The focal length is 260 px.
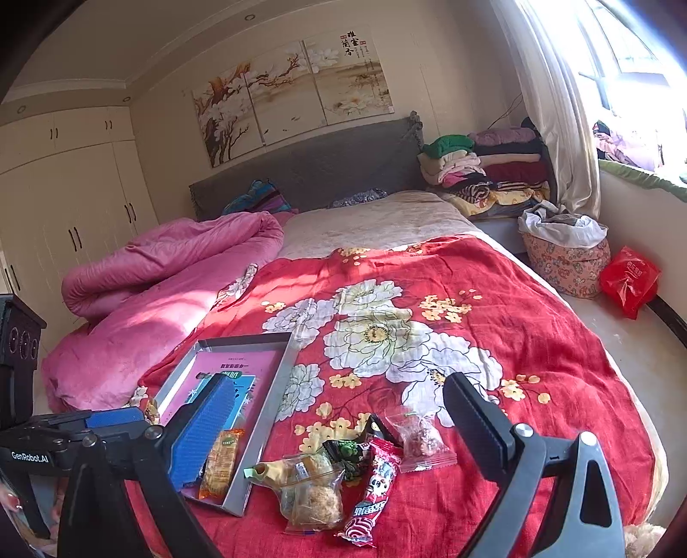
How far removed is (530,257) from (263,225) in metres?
1.411

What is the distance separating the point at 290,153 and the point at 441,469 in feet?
7.430

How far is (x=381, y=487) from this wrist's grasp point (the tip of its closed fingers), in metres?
0.148

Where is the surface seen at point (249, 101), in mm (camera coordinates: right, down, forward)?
(-843, -1835, 1815)

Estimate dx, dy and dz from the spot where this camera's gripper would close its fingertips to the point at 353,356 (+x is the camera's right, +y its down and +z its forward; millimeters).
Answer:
(18, 46, 255)

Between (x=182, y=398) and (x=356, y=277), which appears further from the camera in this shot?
(x=356, y=277)

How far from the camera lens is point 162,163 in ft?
6.928

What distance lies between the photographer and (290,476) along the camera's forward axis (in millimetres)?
222

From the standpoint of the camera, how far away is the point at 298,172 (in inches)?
77.61

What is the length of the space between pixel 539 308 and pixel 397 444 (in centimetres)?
29.9

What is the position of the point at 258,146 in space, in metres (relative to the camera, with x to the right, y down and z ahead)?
(-0.750, -1.415, 2.035)

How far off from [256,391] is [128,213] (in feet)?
9.375

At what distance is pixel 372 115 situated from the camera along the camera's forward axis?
183.4cm

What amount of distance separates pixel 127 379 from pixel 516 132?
2243mm

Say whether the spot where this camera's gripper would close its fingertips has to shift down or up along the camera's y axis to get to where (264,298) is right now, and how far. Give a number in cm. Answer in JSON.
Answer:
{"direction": "up", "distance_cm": 4.0}

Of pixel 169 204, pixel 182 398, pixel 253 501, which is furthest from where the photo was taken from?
pixel 169 204

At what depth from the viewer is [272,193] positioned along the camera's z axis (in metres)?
1.978

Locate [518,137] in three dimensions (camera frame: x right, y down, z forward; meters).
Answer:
(1.186, -1.084, 1.204)

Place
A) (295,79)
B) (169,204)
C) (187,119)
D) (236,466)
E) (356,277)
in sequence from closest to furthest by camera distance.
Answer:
1. (236,466)
2. (356,277)
3. (295,79)
4. (187,119)
5. (169,204)

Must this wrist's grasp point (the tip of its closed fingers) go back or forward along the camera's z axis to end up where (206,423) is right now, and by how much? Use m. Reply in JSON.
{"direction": "back", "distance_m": 0.047}

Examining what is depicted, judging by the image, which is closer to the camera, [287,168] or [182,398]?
[182,398]

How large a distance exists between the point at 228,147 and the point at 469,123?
7.358 ft

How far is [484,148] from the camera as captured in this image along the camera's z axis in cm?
133.1

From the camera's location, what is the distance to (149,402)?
279mm

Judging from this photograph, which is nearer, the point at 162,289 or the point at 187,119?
the point at 162,289

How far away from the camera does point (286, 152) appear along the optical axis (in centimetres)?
192.7

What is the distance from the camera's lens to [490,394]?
26.2 centimetres
